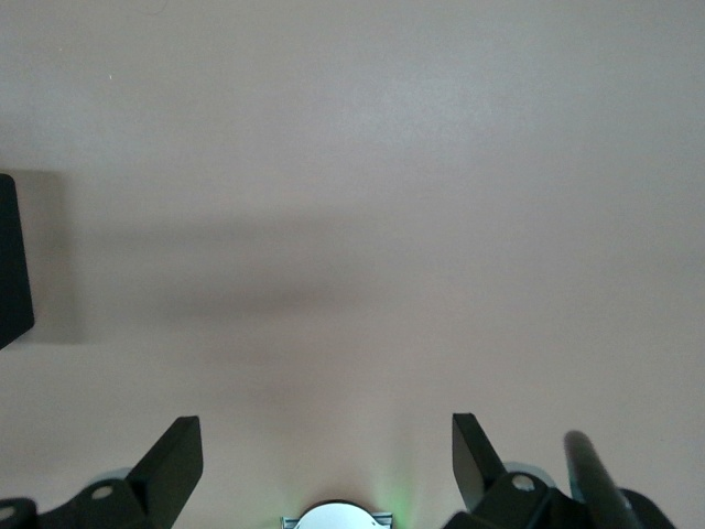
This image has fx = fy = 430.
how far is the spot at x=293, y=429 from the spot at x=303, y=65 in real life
about 20.6in

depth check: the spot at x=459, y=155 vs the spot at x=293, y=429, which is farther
the spot at x=293, y=429

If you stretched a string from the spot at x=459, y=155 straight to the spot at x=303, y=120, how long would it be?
about 8.2in

